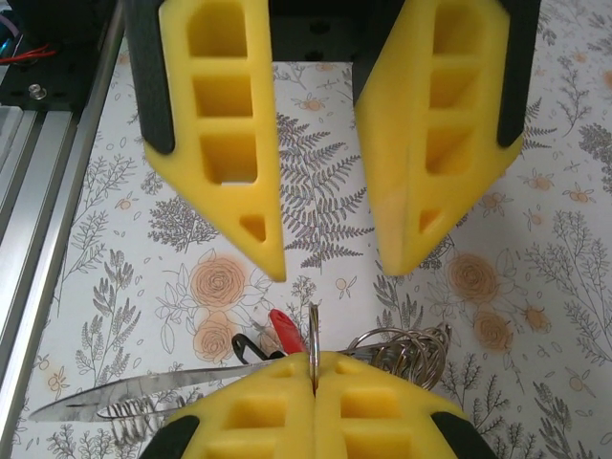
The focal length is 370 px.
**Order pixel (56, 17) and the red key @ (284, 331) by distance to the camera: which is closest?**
the red key @ (284, 331)

